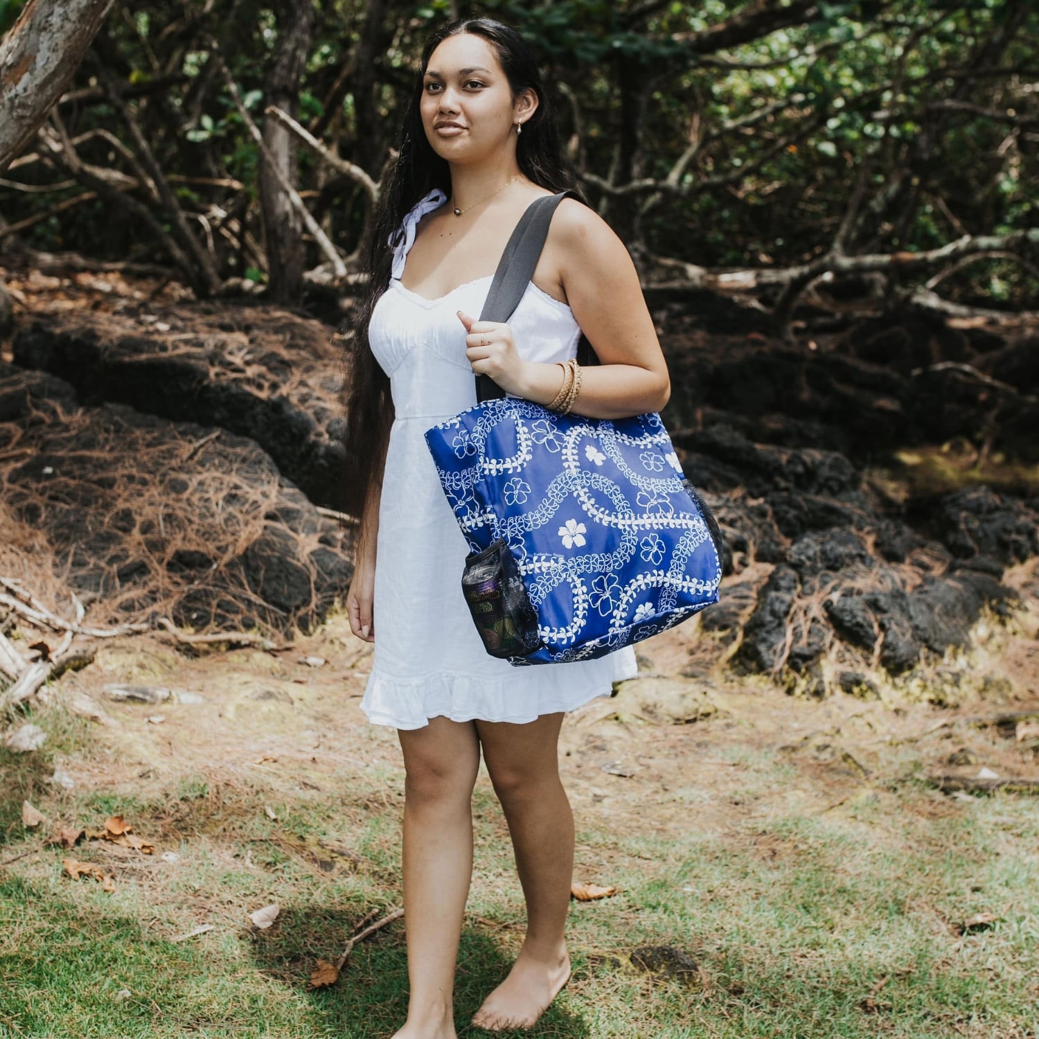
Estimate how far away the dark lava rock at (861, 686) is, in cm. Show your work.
Opposite edges: (837, 680), (878, 687)
Real span ≈ 16.7 cm
Span in the image = √((878 − 837)² + (687 − 680)²) = 42 px
Focal length ≈ 1090 px
Distance = focal length × real span ÷ span in the image = 1090 × 16.7 ÷ 42 = 433.4 cm
